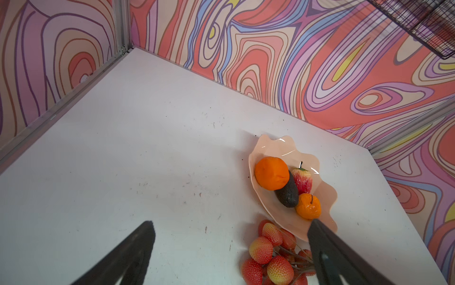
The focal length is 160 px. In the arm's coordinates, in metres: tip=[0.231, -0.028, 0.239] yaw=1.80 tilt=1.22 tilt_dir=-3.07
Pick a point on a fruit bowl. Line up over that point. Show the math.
Fruit bowl: at (280, 147)
Spot straight below the gripper: (168, 268)
Offset right in the image ≈ 0.246 m
Offset up in the image ≈ 0.266 m
Image right, in the arm's axes = (cos(yaw), sin(yaw)) = (cos(1.80), sin(1.80)) = (-0.227, 0.974)
Image up, in the arm's axes = (-sin(yaw), cos(yaw)) = (-0.974, -0.227)
Move = offset right * image right + offset up * image up = 0.246 * (-0.227, 0.974) + 0.266 * (-0.974, -0.227) = (-0.315, 0.179) m
New position = tip + move = (0.231, -0.028) + (-0.315, 0.179) = (-0.084, 0.151) m
Distance to move = sqrt((-0.315)^2 + 0.179^2) = 0.362 m
Lined up to begin with (within 0.02 m)? 0.362 >= 0.02, so no
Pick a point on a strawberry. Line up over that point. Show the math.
Strawberry: at (250, 269)
Spot straight below the gripper: (168, 268)
Offset right in the image ≈ 0.127 m
Offset up in the image ≈ 0.000 m
Image right, in the arm's axes = (cos(yaw), sin(yaw)) = (cos(1.80), sin(1.80)) = (-0.227, 0.974)
Image up, in the arm's axes = (-sin(yaw), cos(yaw)) = (-0.974, -0.227)
Move = offset right * image right + offset up * image up = 0.127 * (-0.227, 0.974) + 0.000 * (-0.974, -0.227) = (-0.029, 0.124) m
New position = tip + move = (0.231, -0.028) + (-0.029, 0.124) = (0.202, 0.096) m
Distance to move = sqrt((-0.029)^2 + 0.124^2) = 0.127 m
Lined up to begin with (within 0.02 m)? 0.127 >= 0.02, so no
